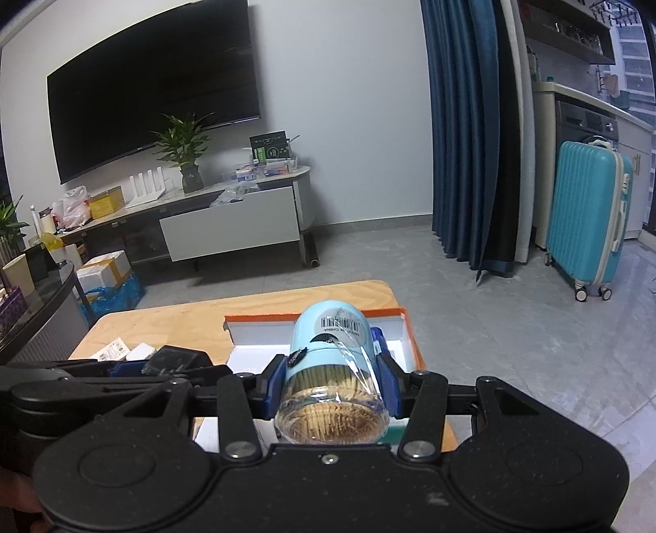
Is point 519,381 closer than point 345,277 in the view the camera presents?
Yes

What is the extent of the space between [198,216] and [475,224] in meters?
1.095

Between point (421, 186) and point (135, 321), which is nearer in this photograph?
point (135, 321)

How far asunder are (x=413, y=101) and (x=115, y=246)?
1.650 meters

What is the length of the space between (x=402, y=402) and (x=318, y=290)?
38.9cm

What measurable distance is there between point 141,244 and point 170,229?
0.341 meters

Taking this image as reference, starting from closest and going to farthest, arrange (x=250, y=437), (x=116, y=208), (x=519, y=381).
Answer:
(x=250, y=437) → (x=519, y=381) → (x=116, y=208)

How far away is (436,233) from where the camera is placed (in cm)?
156.2

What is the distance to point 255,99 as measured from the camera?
121.5 centimetres

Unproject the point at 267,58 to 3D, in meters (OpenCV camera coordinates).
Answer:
(-0.305, -1.122, 1.154)

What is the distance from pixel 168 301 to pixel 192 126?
0.803 metres

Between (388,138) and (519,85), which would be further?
(388,138)

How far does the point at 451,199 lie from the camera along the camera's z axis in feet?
3.925

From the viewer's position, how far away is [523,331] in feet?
2.759

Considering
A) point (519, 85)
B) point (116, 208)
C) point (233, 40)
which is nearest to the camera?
point (519, 85)

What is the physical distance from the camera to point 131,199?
1387 mm

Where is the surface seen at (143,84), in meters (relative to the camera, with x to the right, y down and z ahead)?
(-0.941, -1.027, 1.059)

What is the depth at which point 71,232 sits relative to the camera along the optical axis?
1.129 meters

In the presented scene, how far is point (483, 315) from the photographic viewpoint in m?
0.944

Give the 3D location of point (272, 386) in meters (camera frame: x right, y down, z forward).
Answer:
(-0.020, 0.033, 0.100)

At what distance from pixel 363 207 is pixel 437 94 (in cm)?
72.8

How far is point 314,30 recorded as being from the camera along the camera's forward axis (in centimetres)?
108.5

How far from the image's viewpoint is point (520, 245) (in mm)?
1115
